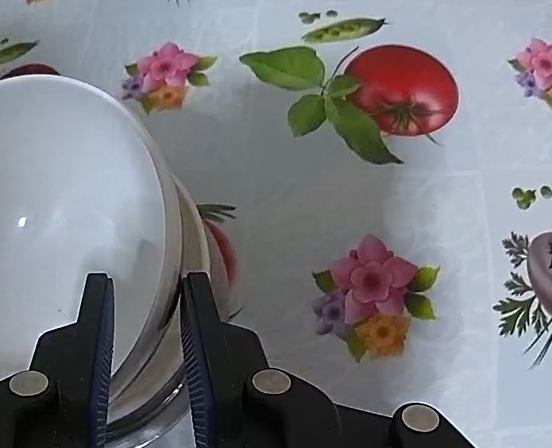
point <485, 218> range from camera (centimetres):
23.1
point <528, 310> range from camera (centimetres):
21.0
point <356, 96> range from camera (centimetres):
26.7
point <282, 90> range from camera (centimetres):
27.2
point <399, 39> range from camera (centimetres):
28.5
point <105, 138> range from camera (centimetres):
14.4
